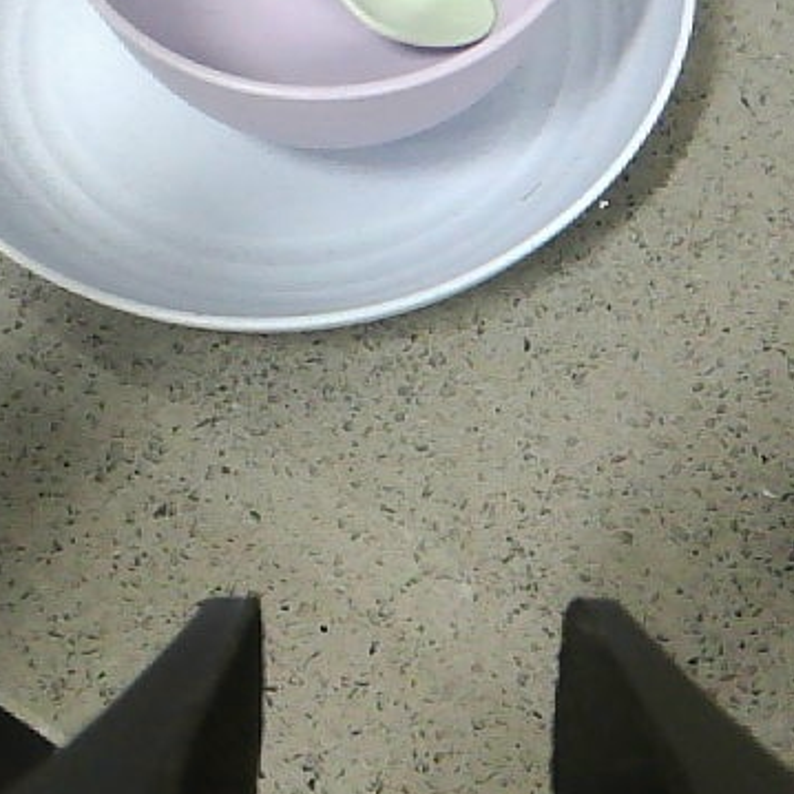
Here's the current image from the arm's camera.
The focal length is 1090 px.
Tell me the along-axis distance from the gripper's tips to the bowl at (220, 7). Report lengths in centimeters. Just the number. 24
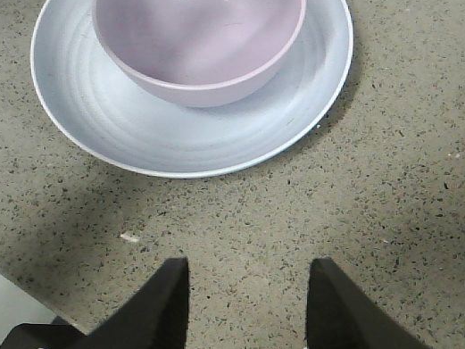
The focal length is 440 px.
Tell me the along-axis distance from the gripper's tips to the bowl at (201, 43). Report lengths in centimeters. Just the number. 25
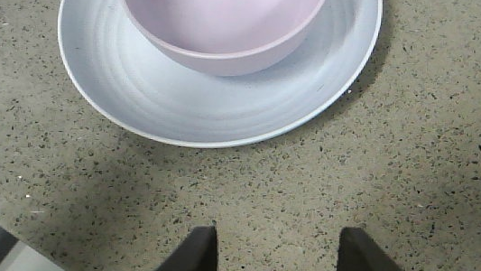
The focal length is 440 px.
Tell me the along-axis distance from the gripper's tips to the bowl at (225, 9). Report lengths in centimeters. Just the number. 25
